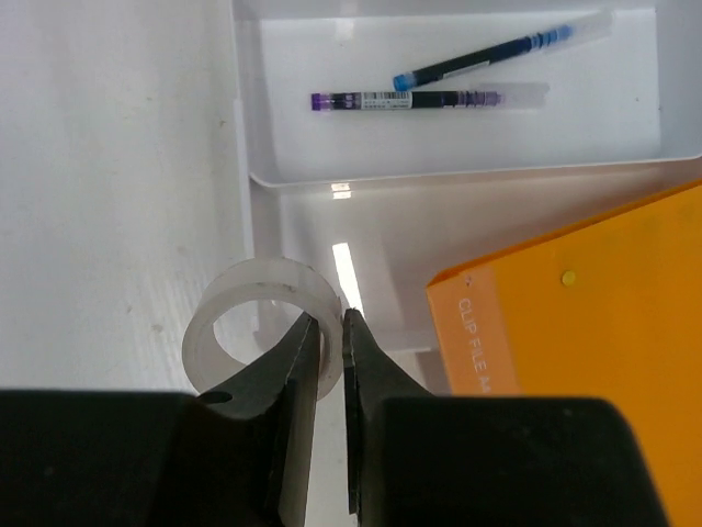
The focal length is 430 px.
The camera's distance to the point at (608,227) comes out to 21.5 cm.
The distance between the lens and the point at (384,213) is 26.1 cm.
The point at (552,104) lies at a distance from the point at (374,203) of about 12.7 cm.
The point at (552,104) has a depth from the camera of 26.5 cm.
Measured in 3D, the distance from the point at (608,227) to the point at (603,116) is 9.7 cm.
